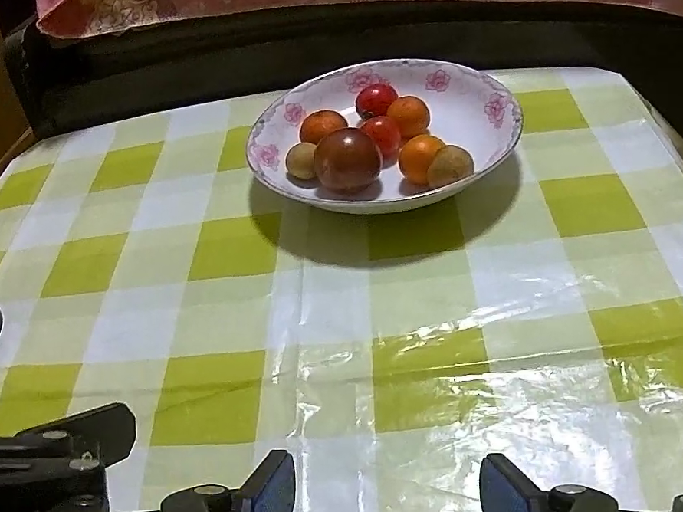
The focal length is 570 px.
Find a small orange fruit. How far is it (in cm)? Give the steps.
Location: (422, 148)
Edge pixels: (408, 181), (428, 135)
Span in the image = sqrt((428 - 408)^2 + (181 - 135)^2) = 50 px
True span ≈ 3.2 cm
Depth = focal length * true span / span in the image = 570 * 3.2 / 50 = 36.5 cm
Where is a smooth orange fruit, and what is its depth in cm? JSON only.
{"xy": [324, 120], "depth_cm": 36.5}
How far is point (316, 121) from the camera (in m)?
0.365
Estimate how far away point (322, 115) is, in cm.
36.9
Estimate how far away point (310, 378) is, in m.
0.276
